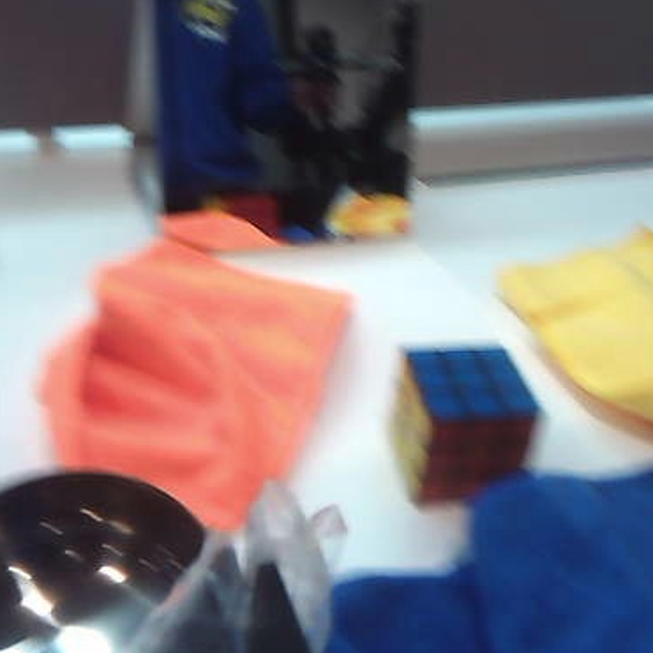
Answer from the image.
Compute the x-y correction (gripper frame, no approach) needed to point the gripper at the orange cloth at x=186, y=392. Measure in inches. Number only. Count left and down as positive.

(2.6, 7.4)

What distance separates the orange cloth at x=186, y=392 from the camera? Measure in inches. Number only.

16.9

